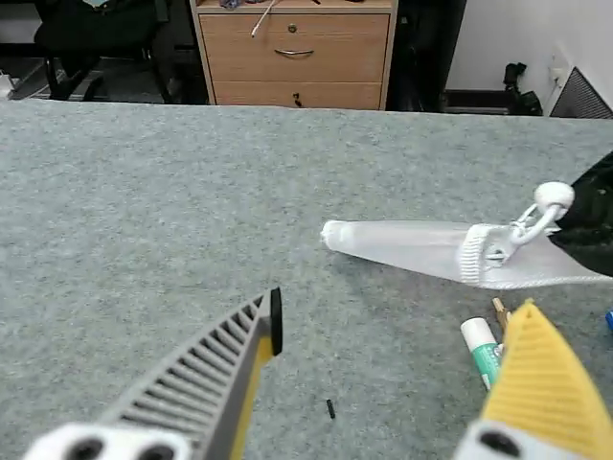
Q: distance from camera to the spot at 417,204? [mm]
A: approx. 437 mm
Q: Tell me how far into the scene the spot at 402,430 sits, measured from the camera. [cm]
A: approx. 29.3 cm
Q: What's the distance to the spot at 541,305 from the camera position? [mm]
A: approx. 358 mm
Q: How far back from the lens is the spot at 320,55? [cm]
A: approx. 124.5 cm
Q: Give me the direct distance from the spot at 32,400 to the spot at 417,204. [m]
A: approx. 0.364 m
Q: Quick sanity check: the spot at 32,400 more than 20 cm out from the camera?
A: yes
